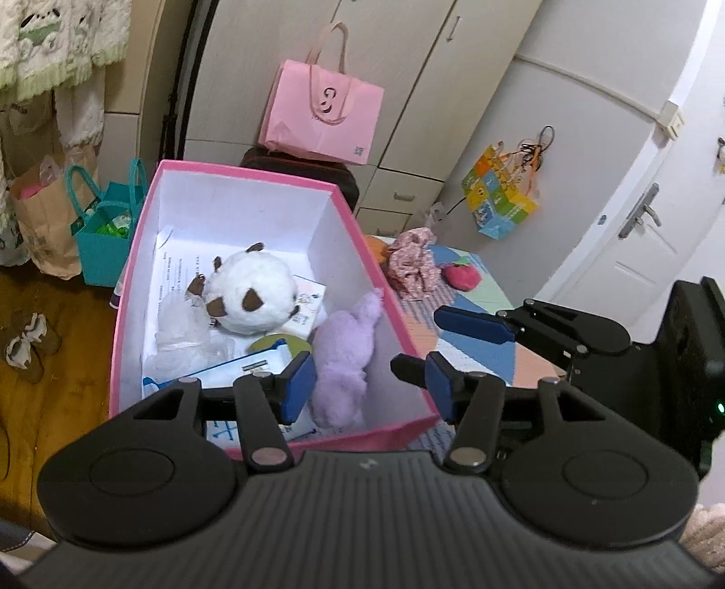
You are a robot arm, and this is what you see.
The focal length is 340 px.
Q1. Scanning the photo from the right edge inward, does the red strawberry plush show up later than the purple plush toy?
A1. no

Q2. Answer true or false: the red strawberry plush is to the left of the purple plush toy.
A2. false

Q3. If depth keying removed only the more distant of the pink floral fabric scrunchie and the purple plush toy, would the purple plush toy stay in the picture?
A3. yes

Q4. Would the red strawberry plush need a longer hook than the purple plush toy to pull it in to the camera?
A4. yes

